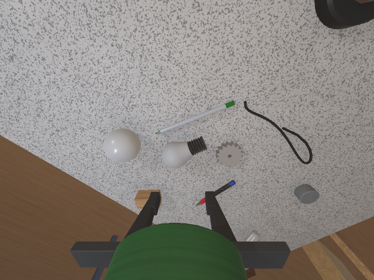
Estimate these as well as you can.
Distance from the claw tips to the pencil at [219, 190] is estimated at 19.0 centimetres.
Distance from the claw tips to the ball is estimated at 12.5 centimetres.
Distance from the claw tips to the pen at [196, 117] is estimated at 13.4 centimetres.
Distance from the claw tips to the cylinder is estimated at 29.2 centimetres.
